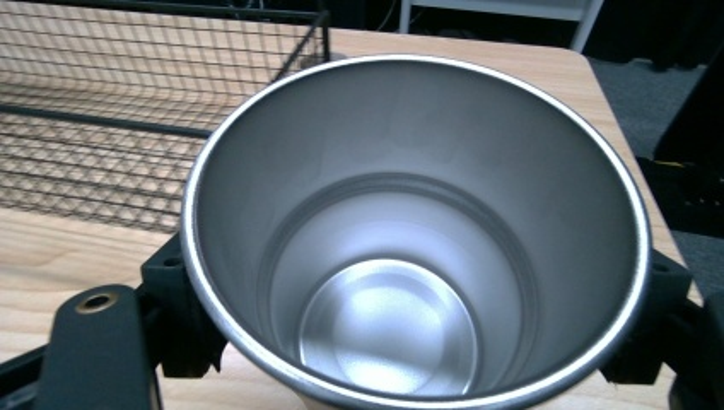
nearest pick (the spot at pixel (185, 21), the spot at pixel (586, 393)): the spot at pixel (586, 393)
the spot at pixel (644, 110) depth (from camera): 146.0 cm
the spot at pixel (683, 108) depth (from camera): 98.8 cm
farther of the spot at pixel (489, 17) and the spot at pixel (217, 64): the spot at pixel (489, 17)
the spot at pixel (673, 180) depth value: 104.7 cm
